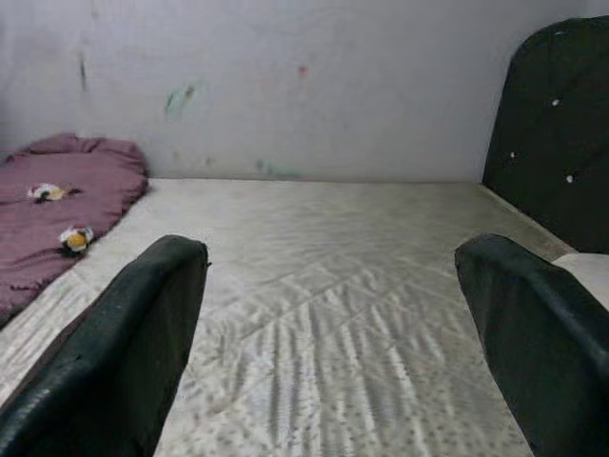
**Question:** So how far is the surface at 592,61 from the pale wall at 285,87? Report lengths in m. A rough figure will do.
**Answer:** 0.84m

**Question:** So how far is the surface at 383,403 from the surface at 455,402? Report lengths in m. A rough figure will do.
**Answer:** 0.10m

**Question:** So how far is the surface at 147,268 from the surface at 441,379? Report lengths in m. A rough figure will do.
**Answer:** 0.62m

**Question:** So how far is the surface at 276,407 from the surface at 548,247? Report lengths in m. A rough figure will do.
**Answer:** 0.85m

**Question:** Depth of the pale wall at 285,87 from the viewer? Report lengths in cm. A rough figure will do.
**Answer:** 129cm

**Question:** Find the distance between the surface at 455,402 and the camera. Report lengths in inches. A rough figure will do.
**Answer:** 22in

